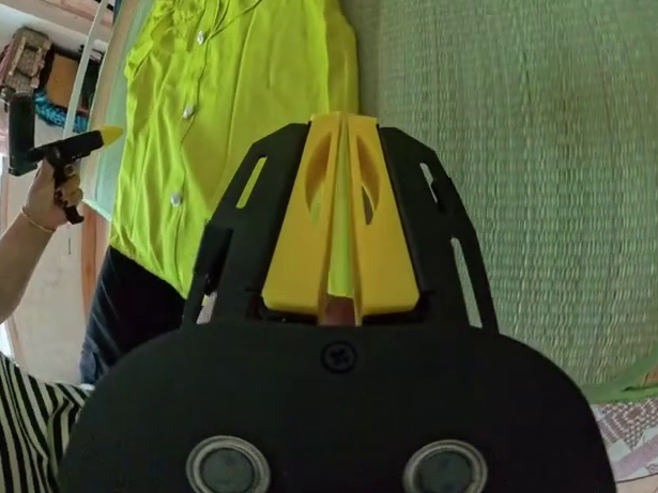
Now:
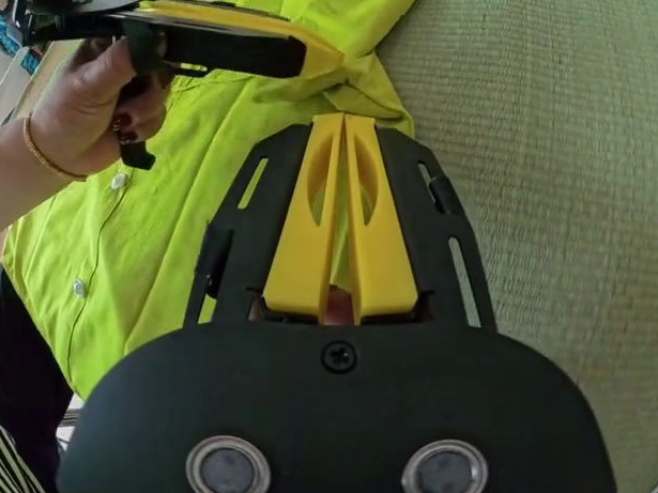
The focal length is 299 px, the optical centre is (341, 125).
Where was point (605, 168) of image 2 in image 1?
out of view
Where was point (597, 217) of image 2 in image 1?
out of view
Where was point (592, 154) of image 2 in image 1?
out of view
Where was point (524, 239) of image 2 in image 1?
out of view
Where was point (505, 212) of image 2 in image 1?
out of view
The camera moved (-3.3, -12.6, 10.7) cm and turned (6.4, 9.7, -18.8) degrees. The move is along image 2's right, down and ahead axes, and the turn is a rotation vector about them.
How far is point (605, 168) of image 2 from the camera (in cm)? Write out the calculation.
Same point in image 1: out of view, so can't triangulate
Estimated depth: about 14.2 cm
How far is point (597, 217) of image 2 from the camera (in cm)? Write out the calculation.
Same point in image 1: out of view, so can't triangulate
Estimated depth: about 13.3 cm
